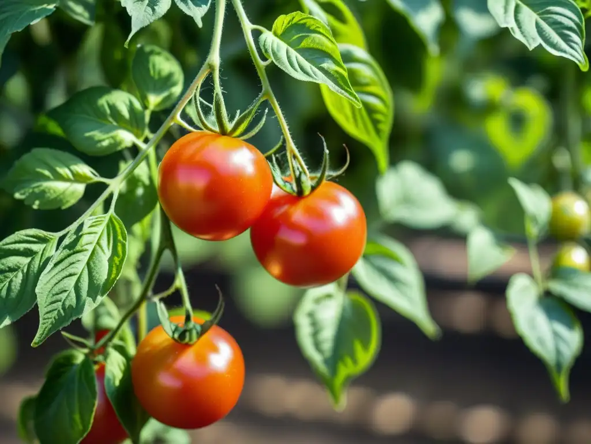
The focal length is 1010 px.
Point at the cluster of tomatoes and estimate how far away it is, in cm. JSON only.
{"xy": [261, 206], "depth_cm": 53.4}
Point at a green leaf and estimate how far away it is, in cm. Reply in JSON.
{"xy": [80, 273], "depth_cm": 50.0}
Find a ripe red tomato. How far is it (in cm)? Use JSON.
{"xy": [310, 235], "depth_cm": 54.9}
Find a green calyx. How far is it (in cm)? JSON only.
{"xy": [300, 174], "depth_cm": 55.8}
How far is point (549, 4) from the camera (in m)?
0.572
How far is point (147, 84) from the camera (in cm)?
59.4
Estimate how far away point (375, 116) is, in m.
0.628
